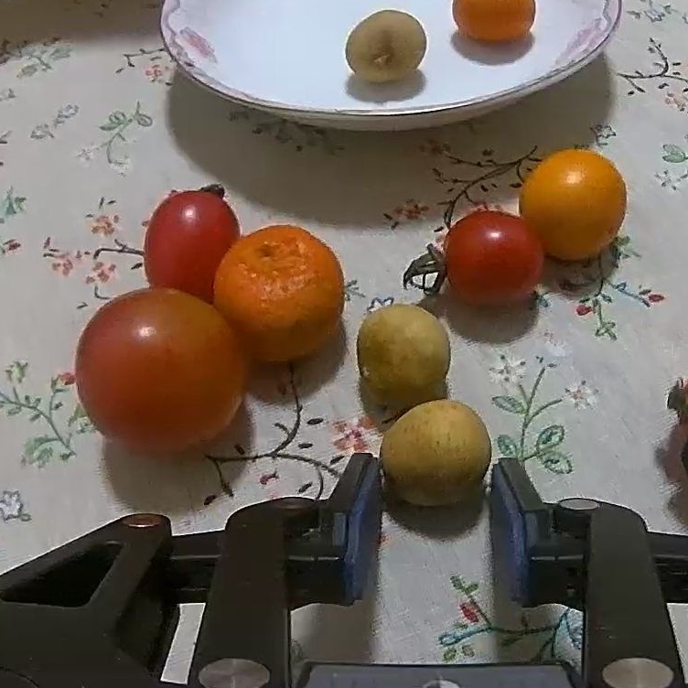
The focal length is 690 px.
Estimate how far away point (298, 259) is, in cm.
17.2
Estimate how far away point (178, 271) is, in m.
0.176
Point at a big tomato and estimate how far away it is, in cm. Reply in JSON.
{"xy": [159, 368], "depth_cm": 14.3}
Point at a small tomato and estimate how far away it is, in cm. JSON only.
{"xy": [191, 241], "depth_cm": 17.7}
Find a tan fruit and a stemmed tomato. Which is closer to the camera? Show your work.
Tan fruit: pixel (436, 452), depth ≈ 15.0 cm
Stemmed tomato: pixel (493, 256), depth ≈ 18.2 cm
Comparison: 15.0 < 18.2
Closer to the camera: tan fruit
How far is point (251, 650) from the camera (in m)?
0.063
